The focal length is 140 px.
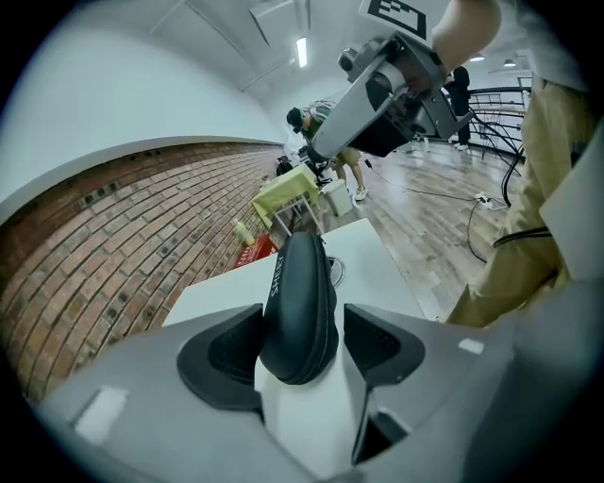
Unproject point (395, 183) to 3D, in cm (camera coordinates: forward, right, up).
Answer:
(170.8, 128.6, 76.1)

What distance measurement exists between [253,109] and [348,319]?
12.106 feet

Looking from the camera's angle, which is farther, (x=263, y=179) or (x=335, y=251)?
(x=263, y=179)

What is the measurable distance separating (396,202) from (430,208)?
0.389 meters

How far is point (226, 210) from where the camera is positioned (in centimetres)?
101.4

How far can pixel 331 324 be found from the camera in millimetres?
95

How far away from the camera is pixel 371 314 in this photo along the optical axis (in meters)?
0.085

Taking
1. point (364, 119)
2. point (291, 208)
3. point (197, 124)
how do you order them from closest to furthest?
point (364, 119) < point (197, 124) < point (291, 208)

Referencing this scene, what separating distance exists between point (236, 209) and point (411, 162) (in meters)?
2.841

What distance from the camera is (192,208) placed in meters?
0.743

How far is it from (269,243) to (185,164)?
846 mm

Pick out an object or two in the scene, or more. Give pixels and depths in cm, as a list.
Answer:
- case (302, 293): 10.3 cm

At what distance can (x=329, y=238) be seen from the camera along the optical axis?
0.781ft

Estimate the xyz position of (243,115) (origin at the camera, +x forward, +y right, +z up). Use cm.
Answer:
(169.3, -93.6, 189.7)

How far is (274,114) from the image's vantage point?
332.7cm

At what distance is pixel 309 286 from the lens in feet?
0.346

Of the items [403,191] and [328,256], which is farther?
[403,191]

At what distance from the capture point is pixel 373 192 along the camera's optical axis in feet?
5.926
